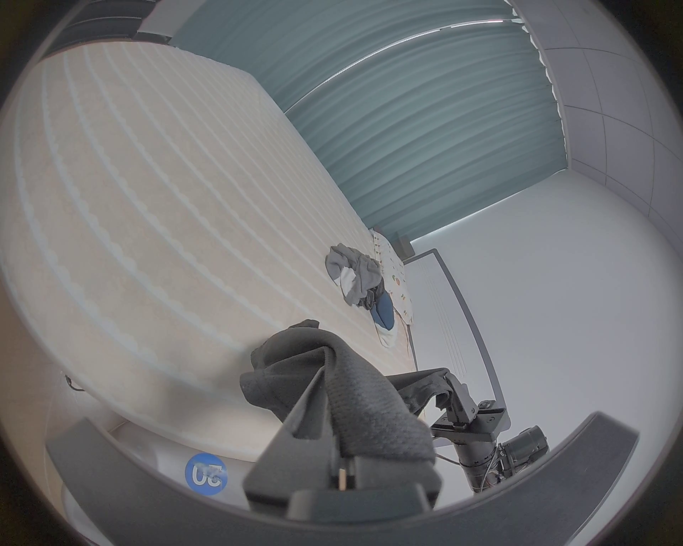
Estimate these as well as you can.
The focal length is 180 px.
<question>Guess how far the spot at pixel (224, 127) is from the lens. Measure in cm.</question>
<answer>40.0</answer>
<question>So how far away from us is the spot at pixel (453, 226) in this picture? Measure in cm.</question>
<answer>166.2</answer>
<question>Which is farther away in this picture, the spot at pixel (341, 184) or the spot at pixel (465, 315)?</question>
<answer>spot at pixel (341, 184)</answer>
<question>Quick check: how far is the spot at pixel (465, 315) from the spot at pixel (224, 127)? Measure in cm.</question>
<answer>148.8</answer>
